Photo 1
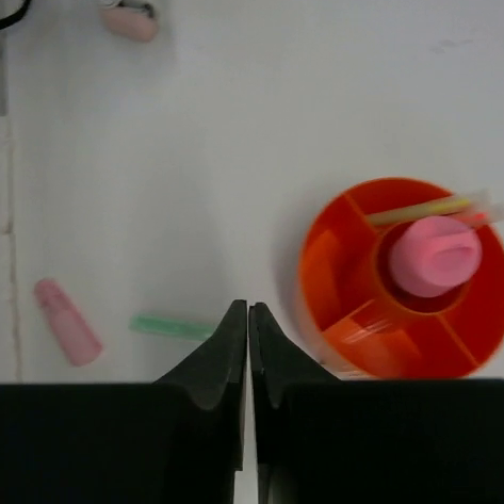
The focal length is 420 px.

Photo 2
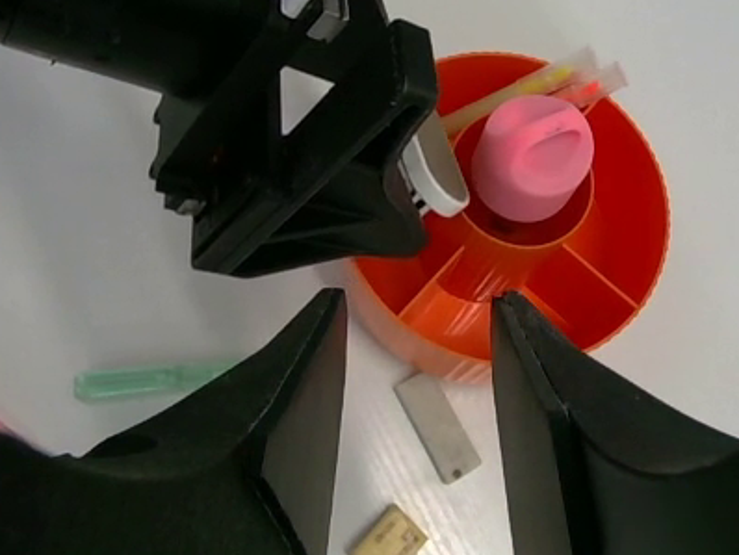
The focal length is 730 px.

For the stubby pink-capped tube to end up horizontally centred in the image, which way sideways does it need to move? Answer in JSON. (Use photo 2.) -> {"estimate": "left"}
